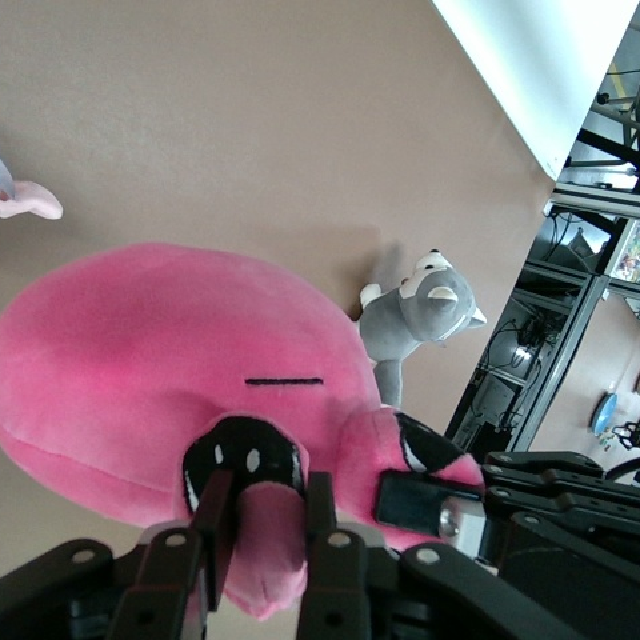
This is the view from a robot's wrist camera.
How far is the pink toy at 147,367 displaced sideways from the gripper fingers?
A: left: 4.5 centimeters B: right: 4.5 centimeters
A
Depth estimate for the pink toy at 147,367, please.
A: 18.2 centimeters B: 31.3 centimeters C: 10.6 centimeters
A
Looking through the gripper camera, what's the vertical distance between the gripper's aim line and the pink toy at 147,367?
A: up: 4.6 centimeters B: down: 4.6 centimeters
A
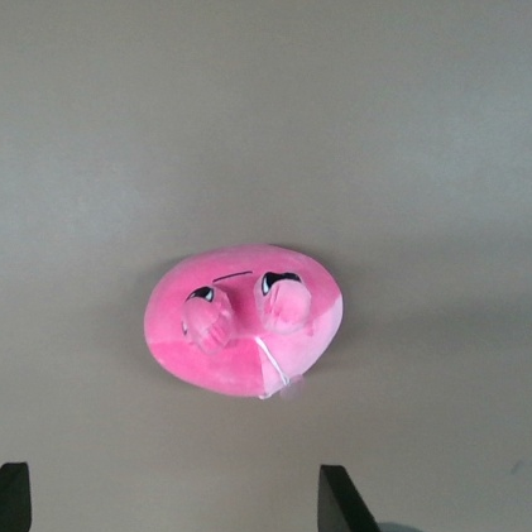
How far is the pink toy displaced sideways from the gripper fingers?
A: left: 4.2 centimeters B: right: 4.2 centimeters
B
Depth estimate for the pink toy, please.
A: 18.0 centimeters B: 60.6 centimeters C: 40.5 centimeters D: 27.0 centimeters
C
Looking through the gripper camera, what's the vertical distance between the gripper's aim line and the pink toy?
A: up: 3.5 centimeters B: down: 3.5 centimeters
A
